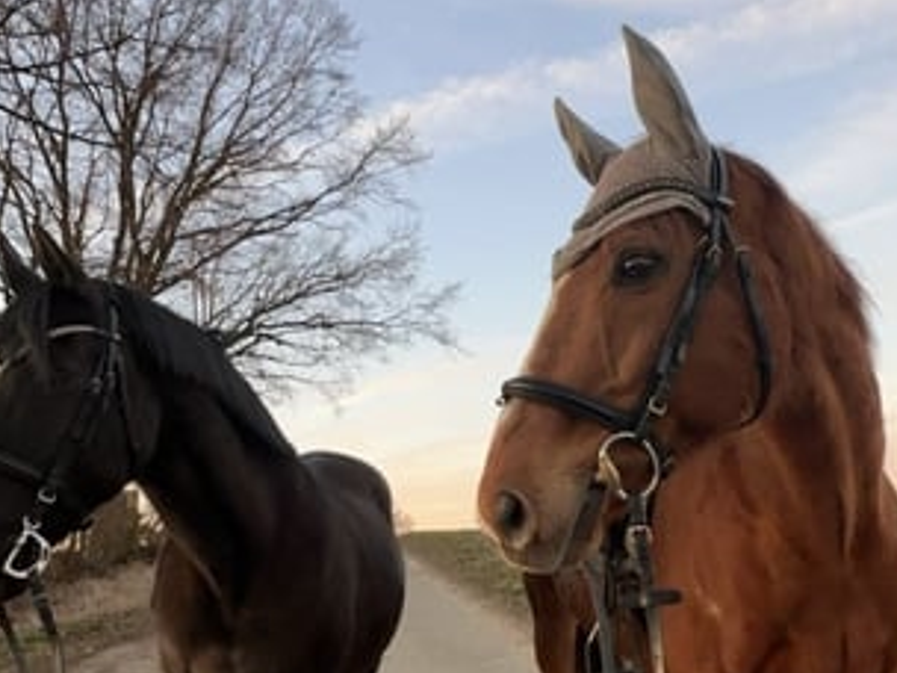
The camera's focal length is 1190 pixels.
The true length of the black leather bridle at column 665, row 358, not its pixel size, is 0.6 metres.
